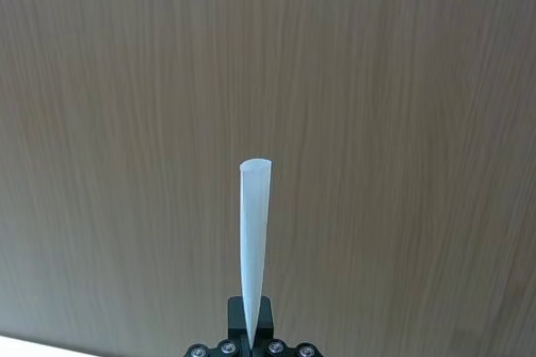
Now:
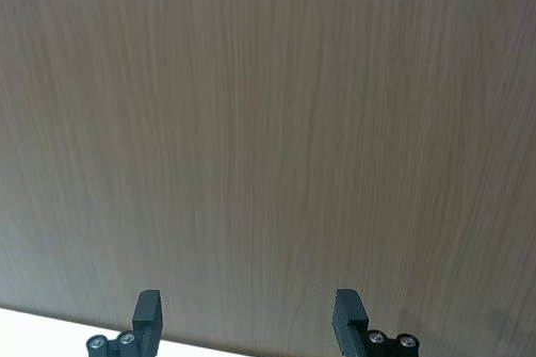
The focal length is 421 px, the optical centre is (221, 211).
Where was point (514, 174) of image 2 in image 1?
[477, 218]
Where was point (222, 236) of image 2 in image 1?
[219, 270]
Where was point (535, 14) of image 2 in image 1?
[486, 87]
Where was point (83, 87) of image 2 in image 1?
[96, 136]
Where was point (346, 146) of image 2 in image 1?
[331, 192]
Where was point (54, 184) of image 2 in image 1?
[64, 221]
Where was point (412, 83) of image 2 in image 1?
[387, 140]
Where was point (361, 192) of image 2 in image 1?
[345, 232]
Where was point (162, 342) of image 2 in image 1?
out of view
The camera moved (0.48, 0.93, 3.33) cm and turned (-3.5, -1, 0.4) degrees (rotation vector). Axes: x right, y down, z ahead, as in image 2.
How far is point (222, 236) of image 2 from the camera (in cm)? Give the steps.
Same point in image 1: (219, 270)
Lens distortion: small
With the camera's turn undone = (219, 270) rotated by (3.5, 1, -0.4) degrees = (227, 244)
Shift in y = 244 - 236 = 8 px, too small to triangulate
Depth ≈ 35.6 cm
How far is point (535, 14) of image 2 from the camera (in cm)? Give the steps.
Same point in image 1: (486, 87)
Lens distortion: small
With the camera's turn undone = (486, 87) rotated by (3.5, 1, -0.4) degrees = (501, 55)
Shift in y = 55 - 14 = 41 px
Pixels from centre = 55 - 211 = -156 px
Depth = (focal length · move down - pixels from centre · move ahead) / shift = (421 · 0.93 - (-156) · 3.33) / 41 = (391.53 - (-519.48)) / 41 = 911.01 / 41 = 22.2 cm
